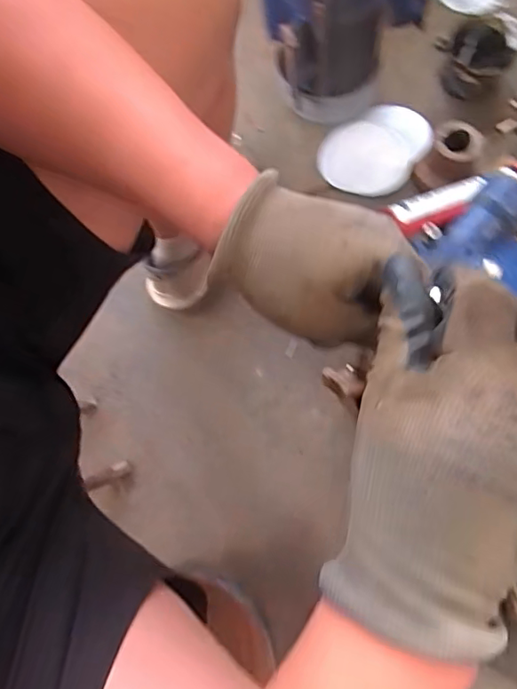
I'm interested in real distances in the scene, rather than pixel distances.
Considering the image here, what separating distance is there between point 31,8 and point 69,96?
1.86 inches

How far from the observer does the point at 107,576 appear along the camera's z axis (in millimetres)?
457

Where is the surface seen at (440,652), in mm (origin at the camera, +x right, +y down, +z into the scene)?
(68, 111, 200)

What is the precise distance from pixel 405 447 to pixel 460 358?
40 mm

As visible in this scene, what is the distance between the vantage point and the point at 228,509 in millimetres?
852

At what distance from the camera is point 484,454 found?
0.19 metres

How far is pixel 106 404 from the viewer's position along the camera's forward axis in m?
0.90

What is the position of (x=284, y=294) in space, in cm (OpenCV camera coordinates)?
(1.7, -2.9, 29.9)

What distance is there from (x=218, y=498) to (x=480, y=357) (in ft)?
2.35

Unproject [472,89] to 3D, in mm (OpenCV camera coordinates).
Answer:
(377, -447, 888)

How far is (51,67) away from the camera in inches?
12.26

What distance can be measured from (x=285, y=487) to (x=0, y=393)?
20.51 inches

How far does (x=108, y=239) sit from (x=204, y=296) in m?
0.40

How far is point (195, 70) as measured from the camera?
0.47 metres

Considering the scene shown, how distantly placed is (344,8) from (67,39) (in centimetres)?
52.9

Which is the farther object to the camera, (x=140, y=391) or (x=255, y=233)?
(x=140, y=391)

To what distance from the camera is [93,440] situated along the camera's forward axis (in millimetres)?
876

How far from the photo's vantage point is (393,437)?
0.21 m

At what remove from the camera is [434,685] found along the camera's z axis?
20.2 centimetres
